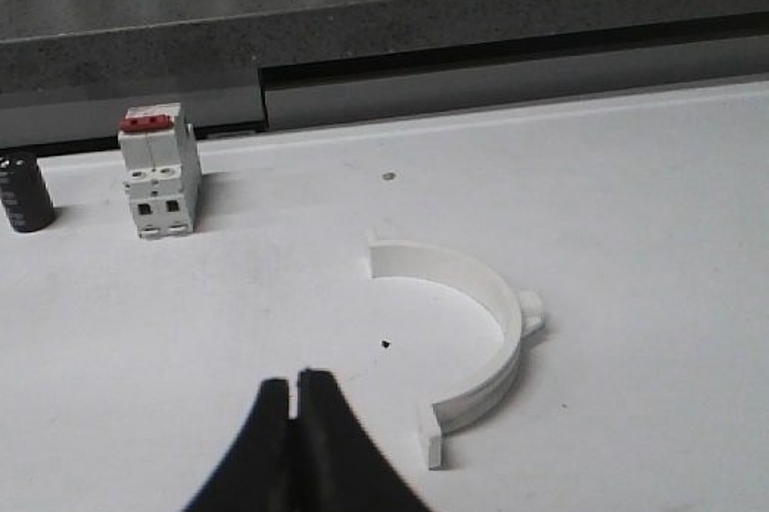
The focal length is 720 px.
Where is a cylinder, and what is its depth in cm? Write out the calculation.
Location: (13, 172)
Opposite edges: (8, 155), (36, 229)
Apparent span = √((36 - 8)² + (229 - 155)²) = 79 px
True span ≈ 5.2 cm
Depth = focal length · true span / apparent span = 720 · 5.2 / 79 = 47.4 cm
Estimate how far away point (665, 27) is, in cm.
54.1
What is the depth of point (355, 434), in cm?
9.3
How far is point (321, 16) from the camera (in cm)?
50.7
